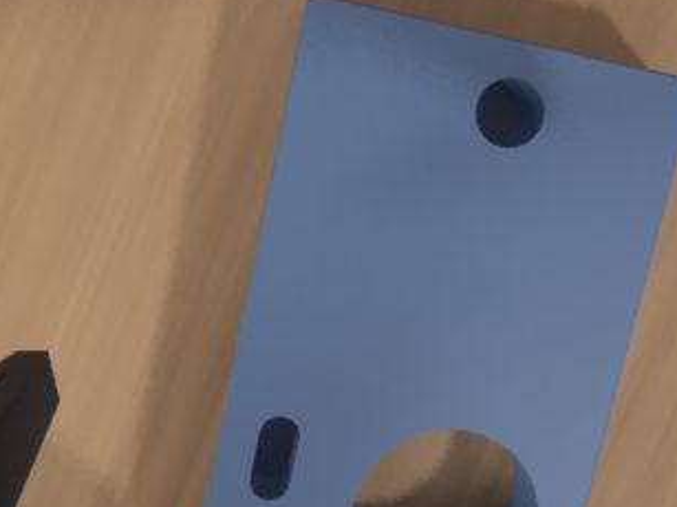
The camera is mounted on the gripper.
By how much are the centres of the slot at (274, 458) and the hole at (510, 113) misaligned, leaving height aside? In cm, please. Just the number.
7
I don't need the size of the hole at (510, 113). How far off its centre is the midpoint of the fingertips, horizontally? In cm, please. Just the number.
4
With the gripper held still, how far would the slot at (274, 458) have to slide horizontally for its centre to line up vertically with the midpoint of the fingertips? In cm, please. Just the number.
3
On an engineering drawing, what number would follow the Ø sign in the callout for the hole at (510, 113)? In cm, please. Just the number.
1
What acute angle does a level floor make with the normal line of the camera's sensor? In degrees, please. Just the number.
78
